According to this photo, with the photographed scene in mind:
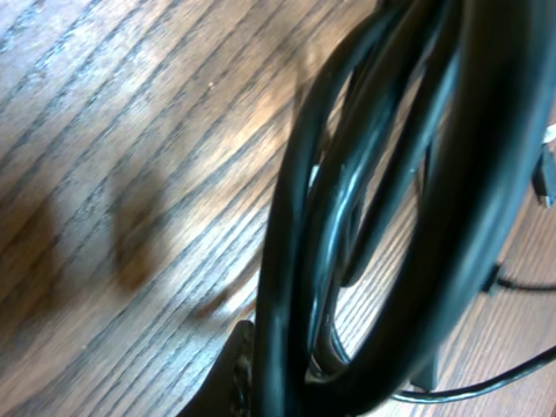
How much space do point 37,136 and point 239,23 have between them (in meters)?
0.066

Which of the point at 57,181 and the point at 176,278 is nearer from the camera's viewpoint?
the point at 57,181

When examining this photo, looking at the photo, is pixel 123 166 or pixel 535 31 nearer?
pixel 535 31

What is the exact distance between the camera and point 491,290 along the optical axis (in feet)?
0.733

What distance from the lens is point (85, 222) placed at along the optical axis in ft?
0.329

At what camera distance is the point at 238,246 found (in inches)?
4.97

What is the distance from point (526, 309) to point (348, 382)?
0.251 m

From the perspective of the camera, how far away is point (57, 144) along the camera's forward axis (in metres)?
0.094

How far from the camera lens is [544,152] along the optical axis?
9.08 inches

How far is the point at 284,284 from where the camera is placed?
0.266 ft

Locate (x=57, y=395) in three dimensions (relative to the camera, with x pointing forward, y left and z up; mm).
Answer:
(102, 61, -52)

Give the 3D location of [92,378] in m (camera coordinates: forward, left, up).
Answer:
(0.107, 0.053, -0.049)

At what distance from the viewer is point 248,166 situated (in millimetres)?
124

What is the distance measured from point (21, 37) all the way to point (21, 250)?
0.168ft

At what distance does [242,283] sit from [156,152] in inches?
2.06

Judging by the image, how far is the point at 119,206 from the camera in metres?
0.104

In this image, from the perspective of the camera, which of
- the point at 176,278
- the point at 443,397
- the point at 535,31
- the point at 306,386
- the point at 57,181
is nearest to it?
the point at 535,31
